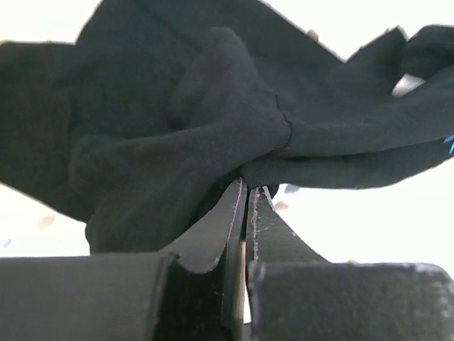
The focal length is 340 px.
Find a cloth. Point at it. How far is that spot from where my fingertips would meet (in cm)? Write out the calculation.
Where the fingertips would meet: pixel (249, 189), depth: about 14.8 cm
Cloth: pixel (187, 90), depth: about 33.4 cm
Ahead = object depth - fingertip depth = 33.4 - 14.8 = 18.6 cm
Right of the fingertips: about -7.1 cm
Down from the fingertips: about -6.6 cm
Distance = sqrt(ahead^2 + right^2 + down^2) = sqrt(18.6^2 + (-7.1)^2 + (-6.6)^2) = 21.0 cm
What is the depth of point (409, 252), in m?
0.417
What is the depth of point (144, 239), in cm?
25.4
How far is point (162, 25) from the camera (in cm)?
36.3
